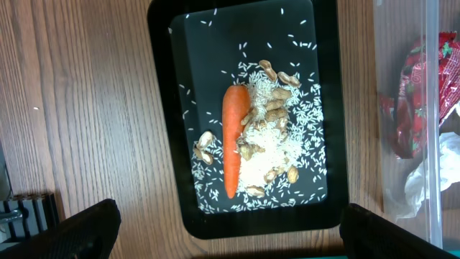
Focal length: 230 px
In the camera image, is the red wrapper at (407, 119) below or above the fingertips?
above
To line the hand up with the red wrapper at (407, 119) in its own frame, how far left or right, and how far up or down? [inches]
right 7.1 in / down 0.8 in
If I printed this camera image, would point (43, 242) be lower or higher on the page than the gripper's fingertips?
lower
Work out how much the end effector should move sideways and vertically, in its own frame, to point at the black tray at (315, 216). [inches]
right 4.2 in / down 6.0 in
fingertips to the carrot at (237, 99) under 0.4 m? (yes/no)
yes
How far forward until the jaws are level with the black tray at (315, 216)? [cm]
14.3 cm
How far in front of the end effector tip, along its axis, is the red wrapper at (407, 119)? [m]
0.146 m
